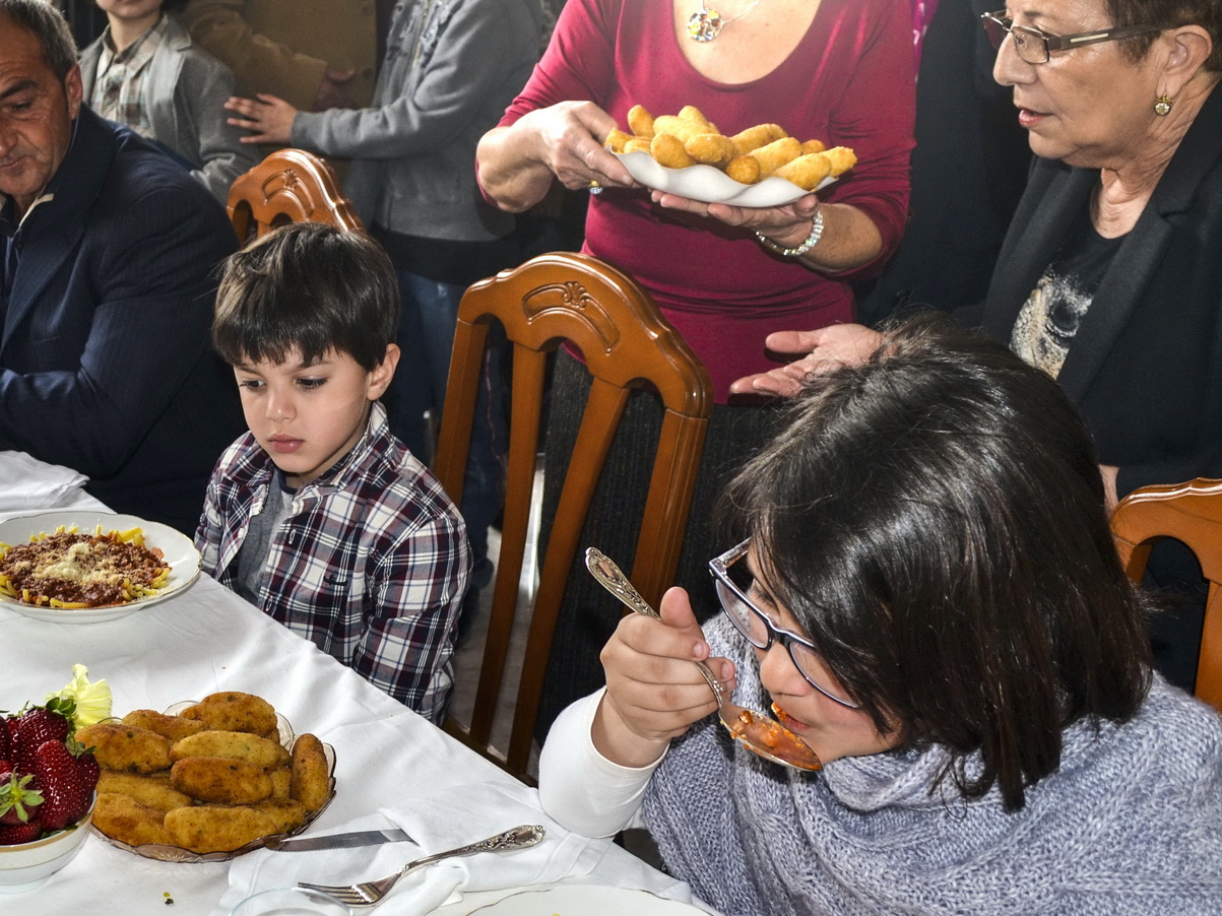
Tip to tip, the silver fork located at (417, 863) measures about 0.18 m.
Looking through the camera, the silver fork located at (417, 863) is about 1.32 m away.
